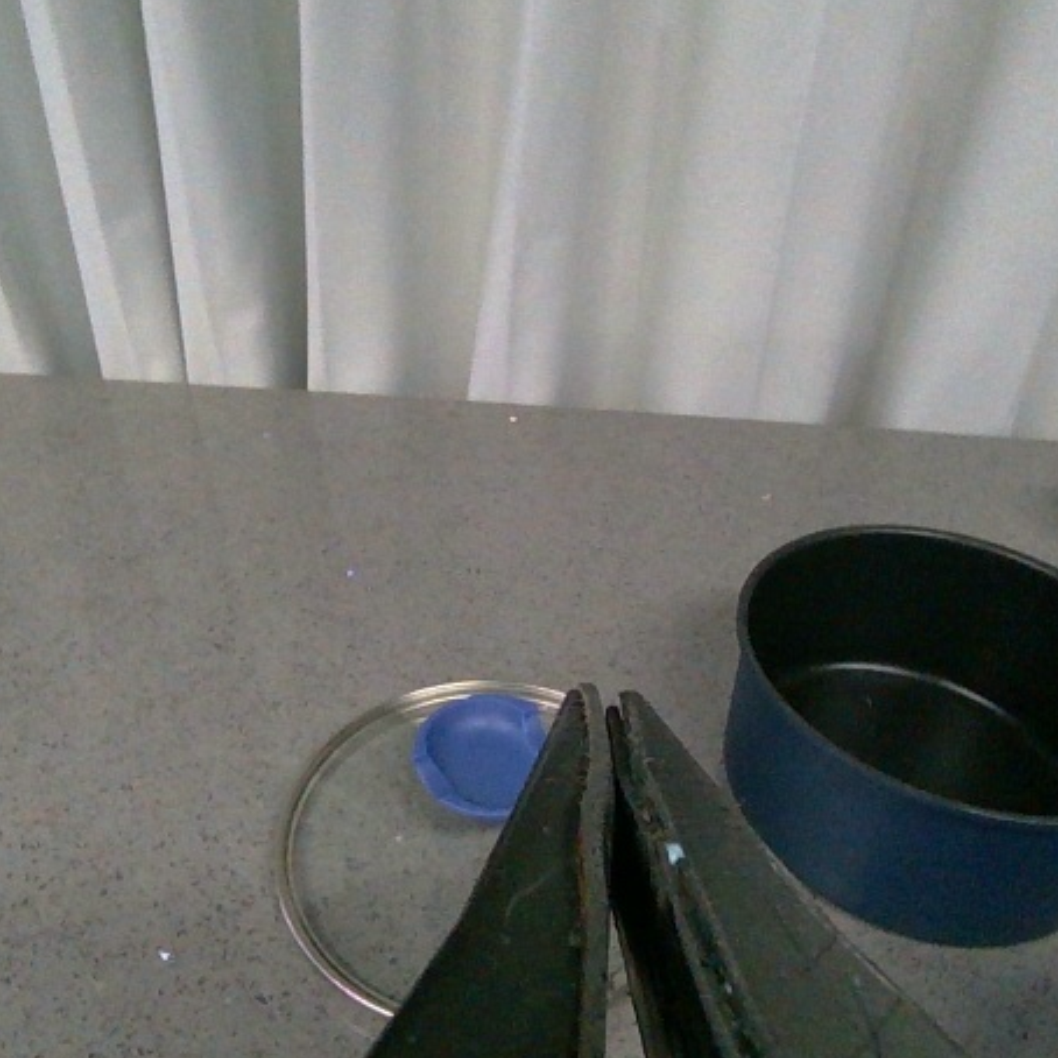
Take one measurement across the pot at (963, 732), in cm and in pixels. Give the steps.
Actual span: about 17.0 cm
Edge pixels: (992, 544), (992, 944)
Span in the image = 944 - 544 = 400 px
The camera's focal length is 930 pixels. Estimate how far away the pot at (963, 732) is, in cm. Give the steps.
Distance from the camera = focal length * actual span / span in the image = 930 * 17.0 / 400 = 39.5 cm
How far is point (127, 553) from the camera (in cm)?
55.3
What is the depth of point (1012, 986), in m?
0.33
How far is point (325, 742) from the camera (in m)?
0.42
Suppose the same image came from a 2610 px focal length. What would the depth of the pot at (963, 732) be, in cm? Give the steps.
Distance from the camera = focal length * actual span / span in the image = 2610 * 17.0 / 400 = 110.9 cm
